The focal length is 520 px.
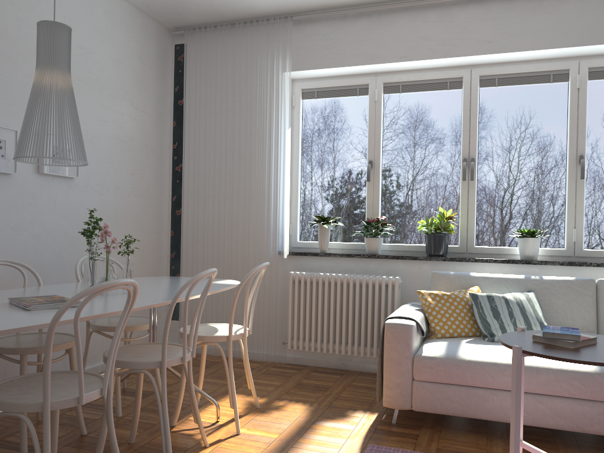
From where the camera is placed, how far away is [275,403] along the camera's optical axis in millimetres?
3348

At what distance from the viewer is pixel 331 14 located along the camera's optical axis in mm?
4203

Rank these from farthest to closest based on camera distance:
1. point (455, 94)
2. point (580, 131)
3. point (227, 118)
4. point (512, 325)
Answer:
point (227, 118), point (455, 94), point (580, 131), point (512, 325)

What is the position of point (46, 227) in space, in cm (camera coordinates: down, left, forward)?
(-5, 169, 347)

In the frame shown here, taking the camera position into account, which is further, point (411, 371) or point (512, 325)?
point (512, 325)

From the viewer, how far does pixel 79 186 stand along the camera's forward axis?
3747 millimetres

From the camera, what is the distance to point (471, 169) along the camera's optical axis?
13.3 ft

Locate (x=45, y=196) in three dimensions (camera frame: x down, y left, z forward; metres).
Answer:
(-0.26, 1.69, 3.46)

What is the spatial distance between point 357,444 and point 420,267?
5.52 feet

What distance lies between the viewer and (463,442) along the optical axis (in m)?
2.77

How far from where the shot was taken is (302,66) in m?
4.36

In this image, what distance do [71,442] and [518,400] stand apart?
2.15 meters

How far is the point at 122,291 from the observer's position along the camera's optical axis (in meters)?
2.57

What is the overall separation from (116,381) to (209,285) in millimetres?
1026

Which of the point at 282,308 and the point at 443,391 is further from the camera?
the point at 282,308

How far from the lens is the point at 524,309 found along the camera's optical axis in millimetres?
3227

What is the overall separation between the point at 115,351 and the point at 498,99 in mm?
3419

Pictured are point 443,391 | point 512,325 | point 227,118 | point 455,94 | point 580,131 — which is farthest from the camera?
point 227,118

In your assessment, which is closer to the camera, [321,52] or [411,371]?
[411,371]

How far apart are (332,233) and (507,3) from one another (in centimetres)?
220

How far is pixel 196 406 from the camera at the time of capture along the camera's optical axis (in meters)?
2.60

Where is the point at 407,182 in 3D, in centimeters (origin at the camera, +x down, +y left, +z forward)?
(-44, -87, 432)

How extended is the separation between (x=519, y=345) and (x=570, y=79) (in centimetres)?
270
